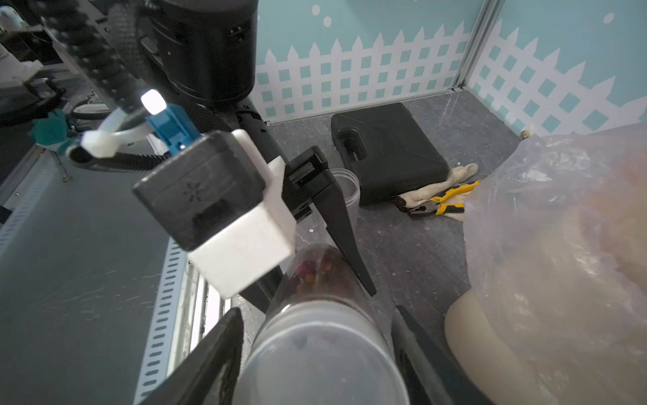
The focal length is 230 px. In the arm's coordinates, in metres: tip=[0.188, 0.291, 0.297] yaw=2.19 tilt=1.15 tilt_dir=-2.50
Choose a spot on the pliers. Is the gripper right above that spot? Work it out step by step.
Pliers: at (434, 206)
Spot straight below the gripper: (328, 375)
Error right in the picture: about 0.213 m
Error up in the picture: about 0.249 m
Picture right, in the arm's axes = (cos(yaw), sin(yaw)) = (cos(2.19), sin(2.19)) = (-0.580, 0.814)
Picture up, in the arm's axes = (-sin(yaw), cos(yaw)) = (-0.814, -0.580)
Move = error right * picture right + error up * picture up = 0.213 * (-0.580, 0.814) + 0.249 * (-0.814, -0.580) = (-0.326, 0.029) m
Target = tip + move = (0.188, 0.291) + (-0.326, 0.029) = (-0.138, 0.320) m
Length of the move = sqrt((-0.326)^2 + 0.029^2) = 0.327 m
Lined up (within 0.02 m)? 0.327 >= 0.02, so no
